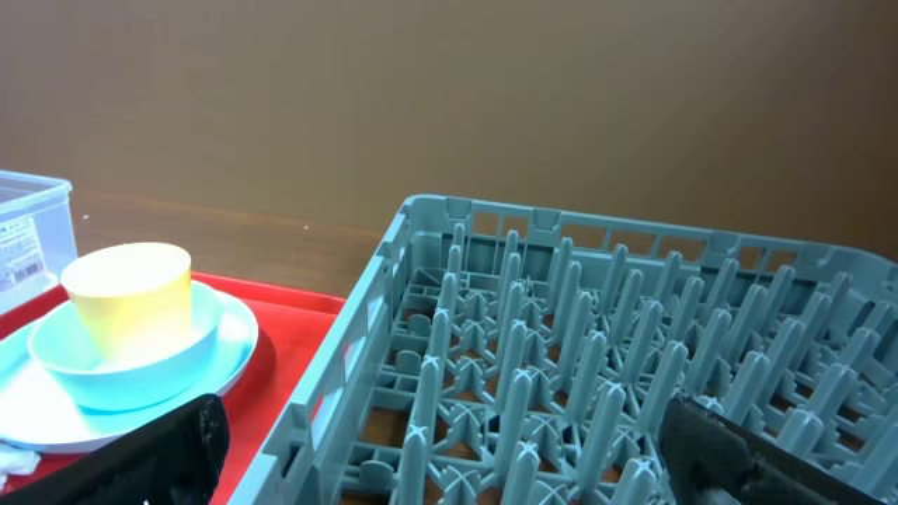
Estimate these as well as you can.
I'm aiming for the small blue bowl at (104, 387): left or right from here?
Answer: left
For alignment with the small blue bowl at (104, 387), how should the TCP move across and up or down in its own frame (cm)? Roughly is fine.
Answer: left 22 cm / down 13 cm
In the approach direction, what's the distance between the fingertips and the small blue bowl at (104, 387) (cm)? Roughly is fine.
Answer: 15 cm
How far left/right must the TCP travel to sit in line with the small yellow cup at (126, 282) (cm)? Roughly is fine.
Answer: left 22 cm
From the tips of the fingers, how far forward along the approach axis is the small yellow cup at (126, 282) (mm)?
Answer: 196 mm
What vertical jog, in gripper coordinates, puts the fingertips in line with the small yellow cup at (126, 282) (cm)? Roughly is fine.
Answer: down 8 cm
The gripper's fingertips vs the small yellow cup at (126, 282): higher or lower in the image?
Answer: lower
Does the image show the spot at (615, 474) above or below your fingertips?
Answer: below
